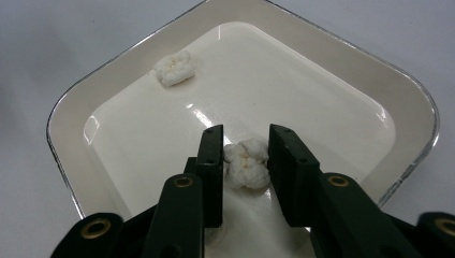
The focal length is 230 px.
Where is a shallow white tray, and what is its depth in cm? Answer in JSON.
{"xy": [283, 75], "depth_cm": 13.8}
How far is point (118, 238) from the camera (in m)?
0.054
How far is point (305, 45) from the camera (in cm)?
13.9
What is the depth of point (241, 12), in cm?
16.1
